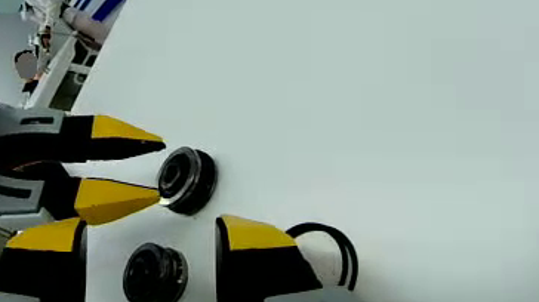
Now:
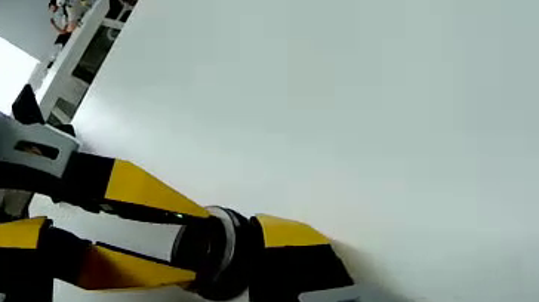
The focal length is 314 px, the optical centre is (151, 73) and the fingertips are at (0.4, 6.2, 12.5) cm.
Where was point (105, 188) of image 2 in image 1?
[91, 133]
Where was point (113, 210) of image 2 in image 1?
[97, 155]
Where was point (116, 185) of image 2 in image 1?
[98, 129]
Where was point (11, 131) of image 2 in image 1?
[15, 114]
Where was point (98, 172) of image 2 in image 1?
[84, 125]
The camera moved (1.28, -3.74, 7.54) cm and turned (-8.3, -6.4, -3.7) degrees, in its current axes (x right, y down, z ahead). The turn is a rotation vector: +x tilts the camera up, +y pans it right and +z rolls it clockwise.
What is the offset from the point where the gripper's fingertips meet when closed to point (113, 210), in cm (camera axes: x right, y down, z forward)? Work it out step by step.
Match in image 1: (97, 155)
Lens distortion: small
Without the rotation = (97, 155) rotated by (8.3, 6.4, 3.7) degrees = (130, 105)
Parallax in y = 105 − 210 = -105 px
Pixels from centre = 105 − 73 = 32 px
Depth = (focal length × move down − pixels from centre × move ahead) ÷ parallax = (314 × (-3.74) − 32 × 7.54) ÷ (-105) = (-1174.36 − 241.28) ÷ (-105) = -1415.64 ÷ (-105) = 13.5 cm
Right of the camera ≈ -1.8 cm
Down from the camera ≈ 6.4 cm
Offset = (right, down, depth) − fingertips = (-1.8, 6.4, 13.5) − (0.4, 6.2, 12.5) = (-2.2, 0.2, 1.0) cm
Would the fingertips close on that exact spot? maybe
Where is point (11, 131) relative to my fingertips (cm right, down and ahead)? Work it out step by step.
Match in image 1: (15, 114)
Lens distortion: significant, but it mostly cancels in the depth
Without the rotation = (15, 114) rotated by (8.3, 6.4, 3.7) degrees = (55, 60)
Parallax in y = 60 − 131 = -71 px
Pixels from centre = 60 − 73 = -13 px
Depth = (focal length × move down − pixels from centre × move ahead) ÷ parallax = (314 × (-3.74) − (-13) × 7.54) ÷ (-71) = (-1174.36 − (-98.02)) ÷ (-71) = -1076.34 ÷ (-71) = 15.2 cm
Right of the camera ≈ -7.4 cm
Down from the camera ≈ 3.0 cm
Offset = (right, down, depth) − fingertips = (-7.4, 3.0, 15.2) − (0.4, 6.2, 12.5) = (-7.8, -3.2, 2.7) cm
Would the fingertips close on that exact spot? no
